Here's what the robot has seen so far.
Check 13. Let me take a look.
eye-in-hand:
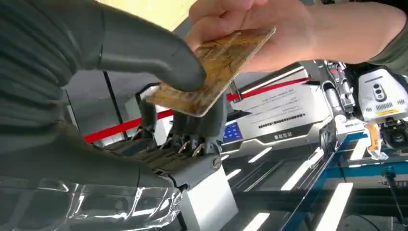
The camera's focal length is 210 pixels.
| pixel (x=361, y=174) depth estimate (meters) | 4.0 |
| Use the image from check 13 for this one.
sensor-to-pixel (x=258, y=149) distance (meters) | 8.3 |
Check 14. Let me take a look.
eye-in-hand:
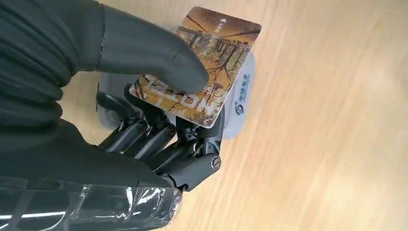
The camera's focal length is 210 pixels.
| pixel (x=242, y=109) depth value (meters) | 0.2 |
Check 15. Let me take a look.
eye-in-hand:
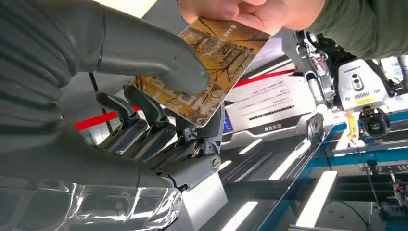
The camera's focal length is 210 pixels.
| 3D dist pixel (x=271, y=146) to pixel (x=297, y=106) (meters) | 1.7 |
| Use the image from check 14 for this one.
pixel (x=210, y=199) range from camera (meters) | 0.2 |
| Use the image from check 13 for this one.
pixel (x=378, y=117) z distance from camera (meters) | 1.5 |
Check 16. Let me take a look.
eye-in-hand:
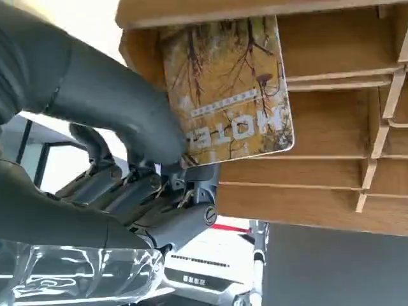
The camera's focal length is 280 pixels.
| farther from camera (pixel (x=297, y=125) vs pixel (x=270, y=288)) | pixel (x=270, y=288) |
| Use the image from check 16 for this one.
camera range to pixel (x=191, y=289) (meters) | 7.7 |
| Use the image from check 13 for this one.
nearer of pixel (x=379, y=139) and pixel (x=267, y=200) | pixel (x=379, y=139) |
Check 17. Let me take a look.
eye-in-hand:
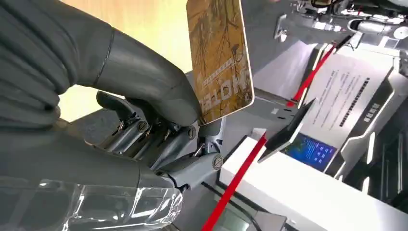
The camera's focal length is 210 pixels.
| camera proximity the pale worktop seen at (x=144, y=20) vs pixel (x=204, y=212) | pale worktop seen at (x=144, y=20) |
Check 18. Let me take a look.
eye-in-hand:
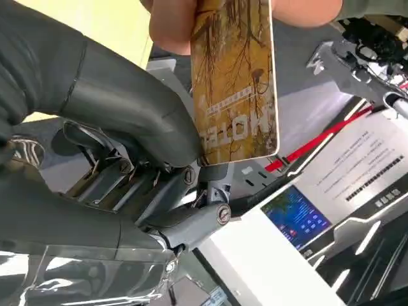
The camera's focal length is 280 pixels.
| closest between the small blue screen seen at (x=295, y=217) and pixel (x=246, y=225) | pixel (x=246, y=225) |
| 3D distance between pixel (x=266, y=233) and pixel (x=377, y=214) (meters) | 4.9 |
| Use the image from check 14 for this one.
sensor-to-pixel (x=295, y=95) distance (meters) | 0.2 |
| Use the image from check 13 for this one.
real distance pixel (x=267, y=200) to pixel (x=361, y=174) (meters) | 1.9 |
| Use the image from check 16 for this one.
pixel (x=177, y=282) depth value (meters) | 7.9 |
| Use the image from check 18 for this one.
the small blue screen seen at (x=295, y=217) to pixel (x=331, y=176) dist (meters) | 1.5 |
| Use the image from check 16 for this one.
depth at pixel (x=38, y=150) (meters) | 3.6 |
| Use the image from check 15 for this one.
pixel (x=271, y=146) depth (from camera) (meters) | 7.5 |
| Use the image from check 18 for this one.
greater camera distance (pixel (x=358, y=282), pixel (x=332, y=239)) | pixel (x=332, y=239) |
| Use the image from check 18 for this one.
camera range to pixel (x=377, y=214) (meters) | 7.0 |
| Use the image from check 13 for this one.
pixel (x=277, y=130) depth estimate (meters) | 7.8 |
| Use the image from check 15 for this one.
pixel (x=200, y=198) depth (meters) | 3.7 |
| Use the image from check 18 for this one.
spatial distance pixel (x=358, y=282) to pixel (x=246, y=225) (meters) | 3.4 |
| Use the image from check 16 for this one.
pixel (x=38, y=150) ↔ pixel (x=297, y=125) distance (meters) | 4.2 |
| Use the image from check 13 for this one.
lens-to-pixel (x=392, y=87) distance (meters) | 1.4 |
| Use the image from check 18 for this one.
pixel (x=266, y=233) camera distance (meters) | 3.7 |
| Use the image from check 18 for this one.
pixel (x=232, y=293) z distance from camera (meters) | 3.4 |
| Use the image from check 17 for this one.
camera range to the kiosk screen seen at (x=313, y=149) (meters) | 7.5 |
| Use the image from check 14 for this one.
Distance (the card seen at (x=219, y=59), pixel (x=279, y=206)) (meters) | 0.2 |
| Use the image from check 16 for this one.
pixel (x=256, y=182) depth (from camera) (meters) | 0.2 |
